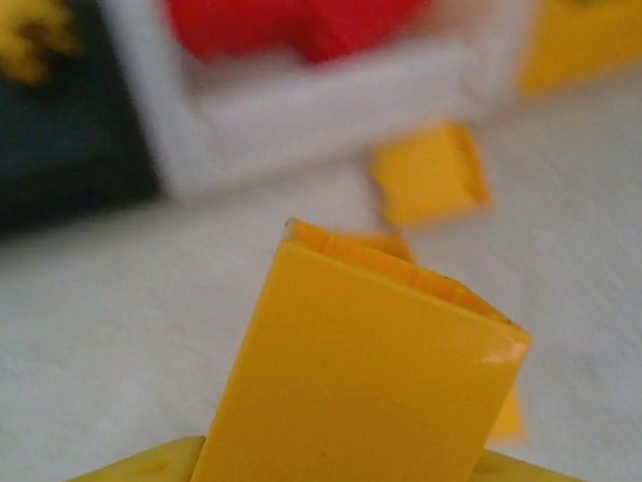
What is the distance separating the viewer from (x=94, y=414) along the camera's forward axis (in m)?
0.188

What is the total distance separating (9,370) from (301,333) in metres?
0.161

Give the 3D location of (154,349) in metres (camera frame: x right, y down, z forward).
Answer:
(-0.059, 0.038, 0.194)

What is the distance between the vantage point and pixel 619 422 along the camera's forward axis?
22.4 cm

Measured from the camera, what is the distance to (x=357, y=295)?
65mm

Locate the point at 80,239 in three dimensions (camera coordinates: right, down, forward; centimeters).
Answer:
(-8.5, 0.0, 19.4)

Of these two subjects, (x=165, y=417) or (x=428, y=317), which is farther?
(x=165, y=417)

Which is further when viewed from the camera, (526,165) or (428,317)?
(526,165)

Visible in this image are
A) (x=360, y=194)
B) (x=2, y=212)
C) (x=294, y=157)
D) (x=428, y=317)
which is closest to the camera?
(x=428, y=317)

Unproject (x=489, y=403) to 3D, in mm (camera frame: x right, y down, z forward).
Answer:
(20, 19, 66)

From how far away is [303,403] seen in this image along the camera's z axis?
67mm

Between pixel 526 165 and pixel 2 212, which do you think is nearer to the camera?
pixel 2 212

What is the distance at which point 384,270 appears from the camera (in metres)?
0.075

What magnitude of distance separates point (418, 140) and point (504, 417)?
0.320ft

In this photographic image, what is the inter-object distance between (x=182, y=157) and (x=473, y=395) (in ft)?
0.397

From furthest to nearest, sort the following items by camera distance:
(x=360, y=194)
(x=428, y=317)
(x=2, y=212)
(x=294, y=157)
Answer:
1. (x=360, y=194)
2. (x=294, y=157)
3. (x=2, y=212)
4. (x=428, y=317)

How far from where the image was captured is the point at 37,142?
0.194 meters

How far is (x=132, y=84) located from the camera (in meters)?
0.144

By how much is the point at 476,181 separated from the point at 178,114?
0.113m

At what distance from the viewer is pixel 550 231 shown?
0.752ft

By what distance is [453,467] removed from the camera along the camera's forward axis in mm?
67

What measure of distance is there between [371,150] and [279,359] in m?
0.162
